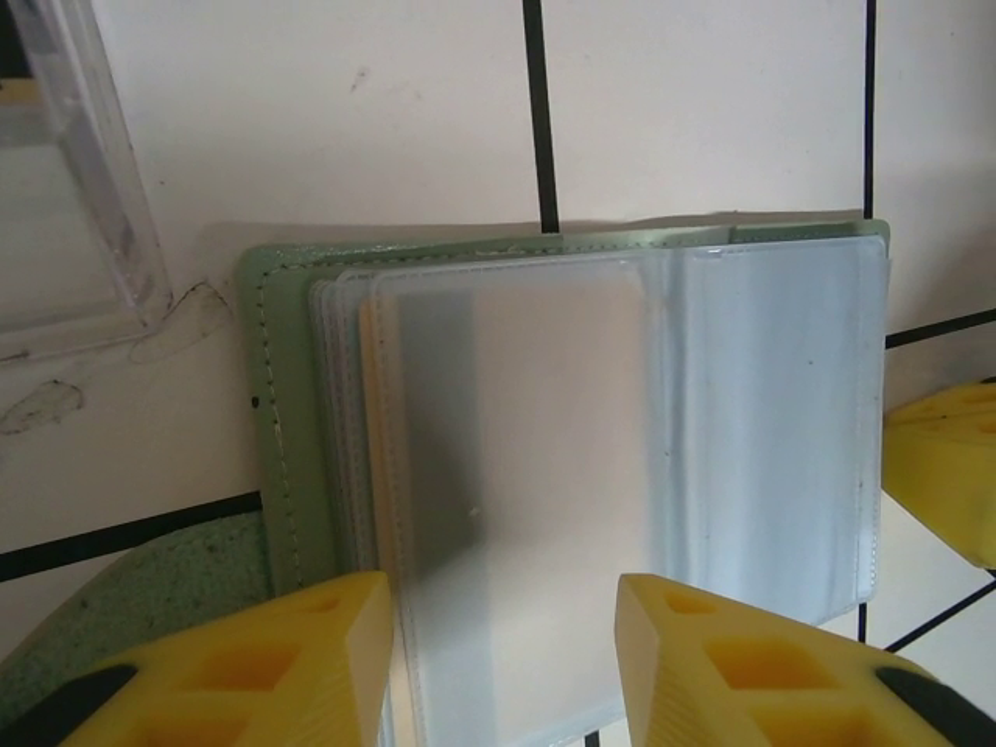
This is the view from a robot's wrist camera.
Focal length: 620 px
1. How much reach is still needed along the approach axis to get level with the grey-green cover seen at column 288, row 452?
Roughly 1.3cm
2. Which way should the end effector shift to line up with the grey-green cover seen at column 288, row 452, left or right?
Left
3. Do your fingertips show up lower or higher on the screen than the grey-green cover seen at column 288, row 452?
Lower
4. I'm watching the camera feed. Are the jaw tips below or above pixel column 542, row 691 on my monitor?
Above
